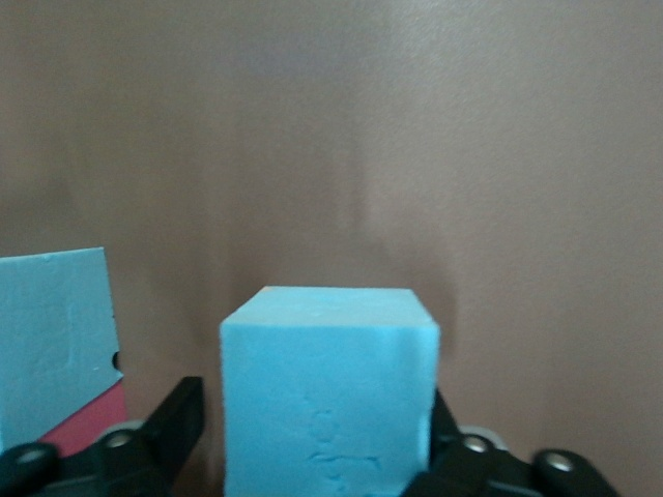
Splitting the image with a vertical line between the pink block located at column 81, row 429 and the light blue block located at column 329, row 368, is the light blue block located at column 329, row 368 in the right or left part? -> right
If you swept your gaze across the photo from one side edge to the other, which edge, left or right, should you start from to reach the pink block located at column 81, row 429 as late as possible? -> right
